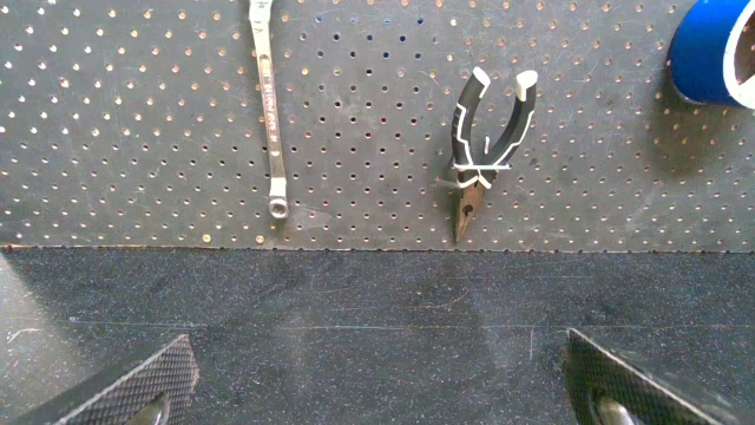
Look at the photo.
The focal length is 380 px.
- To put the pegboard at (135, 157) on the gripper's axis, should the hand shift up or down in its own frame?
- down
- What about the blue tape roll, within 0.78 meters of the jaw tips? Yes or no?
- yes
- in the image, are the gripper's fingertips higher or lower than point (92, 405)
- higher
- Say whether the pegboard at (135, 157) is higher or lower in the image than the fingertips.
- higher
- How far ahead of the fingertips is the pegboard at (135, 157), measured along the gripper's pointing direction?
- 0.24 meters
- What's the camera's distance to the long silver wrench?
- 0.28 meters
